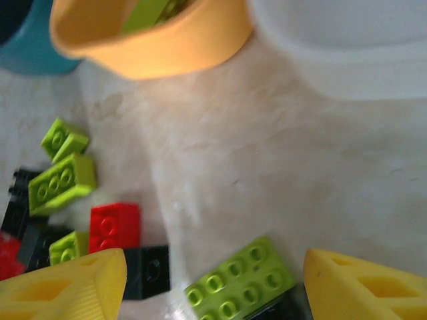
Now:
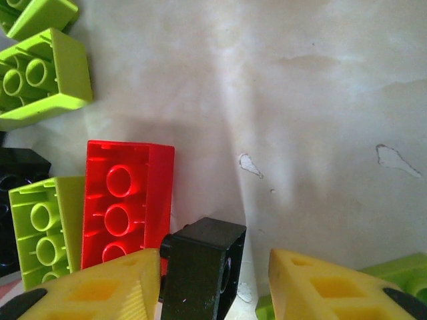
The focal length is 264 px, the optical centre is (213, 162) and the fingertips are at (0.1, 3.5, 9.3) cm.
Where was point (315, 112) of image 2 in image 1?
[204, 172]
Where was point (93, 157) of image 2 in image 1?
[93, 217]
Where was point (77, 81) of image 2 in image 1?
[87, 178]
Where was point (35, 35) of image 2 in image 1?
[65, 157]
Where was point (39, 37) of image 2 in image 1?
[67, 158]
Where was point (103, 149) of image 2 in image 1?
[98, 211]
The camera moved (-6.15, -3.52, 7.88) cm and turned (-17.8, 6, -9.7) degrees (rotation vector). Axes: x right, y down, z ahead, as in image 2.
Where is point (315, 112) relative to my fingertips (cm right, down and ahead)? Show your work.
Match in image 1: (204, 172)
Lens distortion: small
Corrected for the turn = (204, 172) rotated by (17.8, -6, 9.7) degrees = (181, 84)
Shift in x = 181 − 315 = -134 px
Pixels from centre = 181 − 213 = -32 px
Depth = (focal length × move right − pixels from centre × move ahead) / shift = (264 × (-6.15) − (-32) × 7.88) / (-134) = (-1623.6 − (-252.16)) / (-134) = -1371.44 / (-134) = 10.2 cm
Right of the camera = (x − centre x) × depth / focal length = (315 − 213) × 10.2 / 264 = 3.9 cm
Down from the camera = (y − centre y) × depth / focal length = (112 − 162) × 10.2 / 264 = -1.9 cm
Offset = (right, down, depth) − fingertips = (3.9, -1.9, 10.2) − (0.1, 3.5, 9.3) = (3.8, -5.4, 0.9) cm
If I closed now, would that point be between the fingertips? no
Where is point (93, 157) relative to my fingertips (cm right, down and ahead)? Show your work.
Match in image 1: (93, 217)
Lens distortion: small
Corrected for the turn = (93, 217) rotated by (17.8, -6, 9.7) degrees = (57, 111)
Shift in y = 111 − 157 = -46 px
Pixels from centre = 111 − 162 = -51 px
Depth = (focal length × move down − pixels from centre × move ahead) / shift = (264 × (-3.52) − (-51) × 7.88) / (-46) = (-929.28 − (-401.88)) / (-46) = -527.4 / (-46) = 11.5 cm
Right of the camera = (x − centre x) × depth / focal length = (93 − 213) × 11.5 / 264 = -5.2 cm
Down from the camera = (y − centre y) × depth / focal length = (157 − 162) × 11.5 / 264 = -0.2 cm
Offset = (right, down, depth) − fingertips = (-5.2, -0.2, 11.5) − (0.1, 3.5, 9.3) = (-5.3, -3.7, 2.2) cm
If I closed now, would that point be between the fingertips? no
